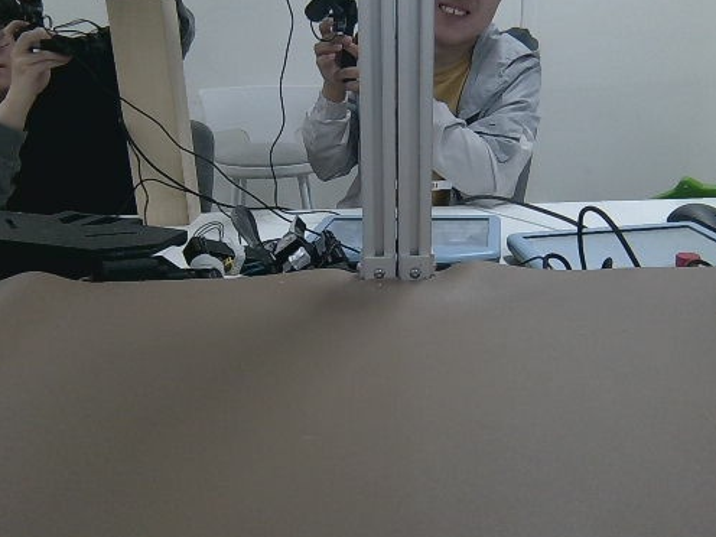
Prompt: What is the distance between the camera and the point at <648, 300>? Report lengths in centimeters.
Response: 56.3 cm

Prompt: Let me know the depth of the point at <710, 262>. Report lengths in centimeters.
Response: 86.1 cm

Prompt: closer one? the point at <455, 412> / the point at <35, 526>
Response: The point at <35, 526>

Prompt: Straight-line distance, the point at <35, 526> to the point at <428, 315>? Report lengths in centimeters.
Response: 32.2 cm

